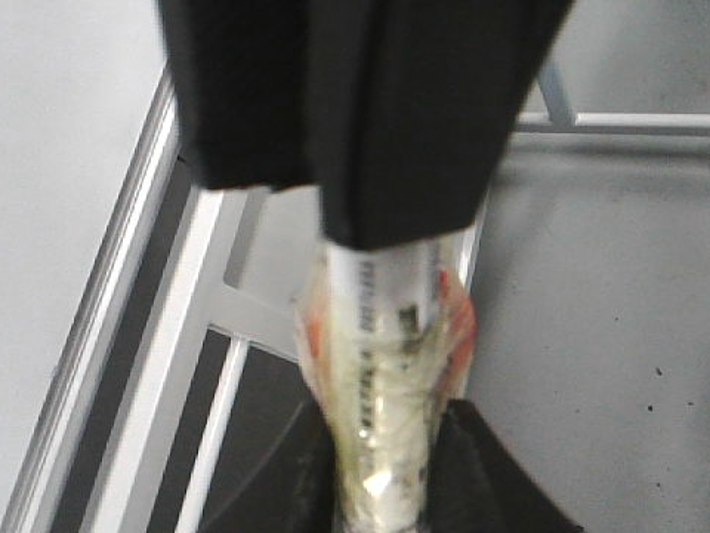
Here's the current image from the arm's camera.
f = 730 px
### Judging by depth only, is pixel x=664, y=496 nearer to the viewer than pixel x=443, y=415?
no

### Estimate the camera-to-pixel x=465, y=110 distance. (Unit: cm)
7.2 cm

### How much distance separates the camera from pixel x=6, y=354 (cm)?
26.0 cm

